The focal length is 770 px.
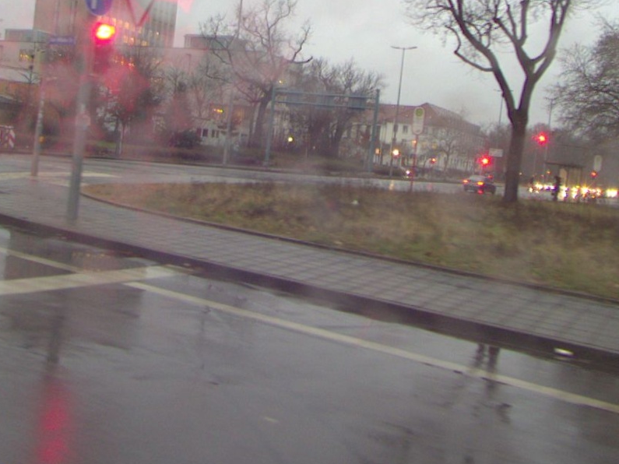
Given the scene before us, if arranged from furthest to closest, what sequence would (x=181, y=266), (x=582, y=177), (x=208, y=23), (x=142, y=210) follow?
(x=582, y=177) → (x=142, y=210) → (x=208, y=23) → (x=181, y=266)

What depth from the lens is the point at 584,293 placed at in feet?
35.9

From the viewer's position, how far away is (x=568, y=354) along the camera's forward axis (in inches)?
315

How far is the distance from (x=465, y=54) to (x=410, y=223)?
15.8 m

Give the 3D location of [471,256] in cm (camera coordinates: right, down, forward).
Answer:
(256, 36, 1266)

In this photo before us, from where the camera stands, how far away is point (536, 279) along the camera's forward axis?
37.2 feet

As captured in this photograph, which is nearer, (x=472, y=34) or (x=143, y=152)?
(x=143, y=152)

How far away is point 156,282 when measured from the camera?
28.6ft

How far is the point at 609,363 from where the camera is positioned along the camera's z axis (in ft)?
26.0

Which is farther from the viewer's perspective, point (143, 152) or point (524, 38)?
point (524, 38)

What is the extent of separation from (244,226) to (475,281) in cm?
430

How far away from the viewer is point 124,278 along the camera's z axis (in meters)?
8.75

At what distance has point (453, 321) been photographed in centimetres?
863

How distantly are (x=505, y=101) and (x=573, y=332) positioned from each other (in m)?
20.2

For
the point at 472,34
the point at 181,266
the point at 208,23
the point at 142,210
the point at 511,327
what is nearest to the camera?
the point at 511,327

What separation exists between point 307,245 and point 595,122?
49.9 meters

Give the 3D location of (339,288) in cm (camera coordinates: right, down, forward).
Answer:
(35, 65, 952)

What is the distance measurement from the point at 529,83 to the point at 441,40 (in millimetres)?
3370

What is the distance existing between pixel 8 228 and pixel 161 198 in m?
4.90

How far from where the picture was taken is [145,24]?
41.8ft

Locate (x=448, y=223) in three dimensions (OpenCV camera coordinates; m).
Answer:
(3.07, -0.20, 17.46)

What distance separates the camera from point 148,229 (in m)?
12.5

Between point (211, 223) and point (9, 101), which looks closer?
point (9, 101)
